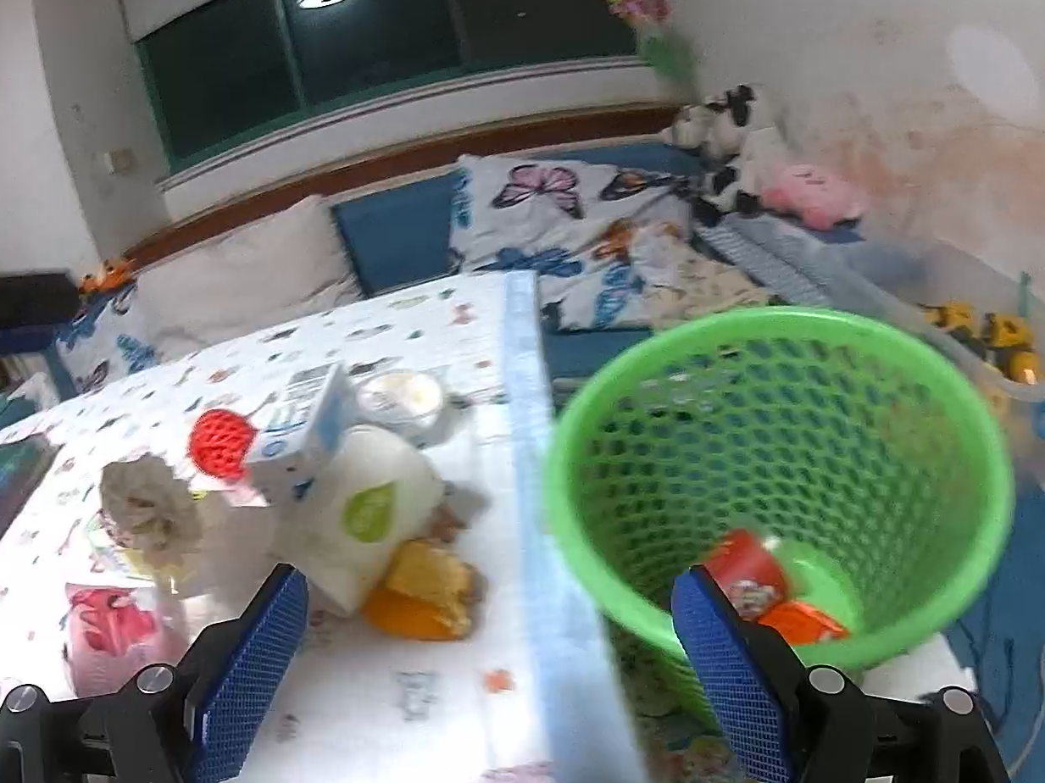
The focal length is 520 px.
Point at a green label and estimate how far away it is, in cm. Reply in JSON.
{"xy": [366, 511], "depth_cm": 24.2}
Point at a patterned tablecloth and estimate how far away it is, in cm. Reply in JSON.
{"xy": [400, 731], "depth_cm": 19.8}
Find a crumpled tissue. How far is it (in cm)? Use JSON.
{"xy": [150, 507], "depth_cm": 23.1}
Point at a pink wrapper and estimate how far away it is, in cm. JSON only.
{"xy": [104, 630], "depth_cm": 22.0}
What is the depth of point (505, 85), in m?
1.66
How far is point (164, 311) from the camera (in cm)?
117.2
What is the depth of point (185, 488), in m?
0.25
